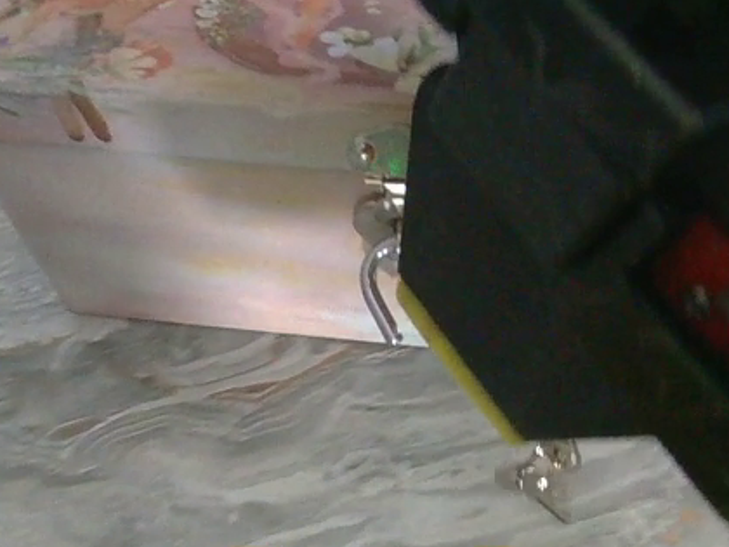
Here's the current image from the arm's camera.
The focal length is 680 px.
What is the true 3D distance from the key @ column 540, row 476 to the pink illustrated box @ column 195, row 87?
Roughly 12.8 centimetres.
Which is more close to camera, the key @ column 540, row 476 or the pink illustrated box @ column 195, row 87?
The pink illustrated box, by the look of it.
Can you see whether the spot at column 531, row 342 or the spot at column 70, row 256 is farther from the camera?
Farther: the spot at column 70, row 256
Is the spot at column 49, row 19 less than 9 centimetres out from the lens?
no
how far away is the spot at column 209, row 337 from the camera in this shot
The spot at column 209, row 337 sits about 21.4 centimetres away.
